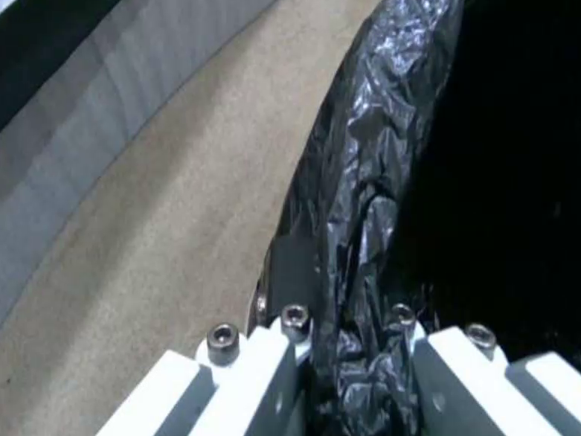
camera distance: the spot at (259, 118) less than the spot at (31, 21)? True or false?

false

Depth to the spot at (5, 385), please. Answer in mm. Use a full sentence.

The camera sees the spot at (5, 385) at a depth of 425 mm.

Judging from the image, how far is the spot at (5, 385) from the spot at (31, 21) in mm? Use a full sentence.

In the real scene, the spot at (5, 385) and the spot at (31, 21) are separated by 319 mm, point to point.

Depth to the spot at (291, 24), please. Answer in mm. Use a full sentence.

The camera sees the spot at (291, 24) at a depth of 706 mm.

